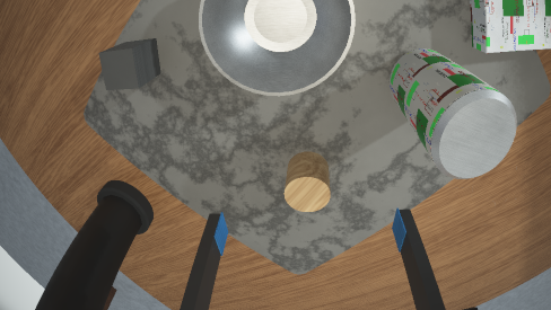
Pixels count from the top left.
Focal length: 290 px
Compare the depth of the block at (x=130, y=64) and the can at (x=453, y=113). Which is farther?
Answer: The block.
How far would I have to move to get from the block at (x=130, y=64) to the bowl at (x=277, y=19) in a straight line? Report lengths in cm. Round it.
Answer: 14 cm.
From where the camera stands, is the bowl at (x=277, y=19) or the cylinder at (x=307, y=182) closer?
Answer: The bowl.
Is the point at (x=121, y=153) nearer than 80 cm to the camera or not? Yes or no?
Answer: Yes.
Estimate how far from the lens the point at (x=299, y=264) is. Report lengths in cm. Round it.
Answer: 42 cm.
